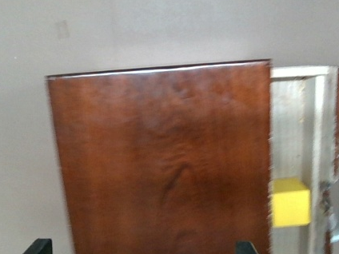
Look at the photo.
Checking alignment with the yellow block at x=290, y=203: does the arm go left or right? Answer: Right for the yellow block at x=290, y=203.
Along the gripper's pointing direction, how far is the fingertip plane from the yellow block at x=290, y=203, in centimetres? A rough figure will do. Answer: Roughly 24 cm ahead of the tips.
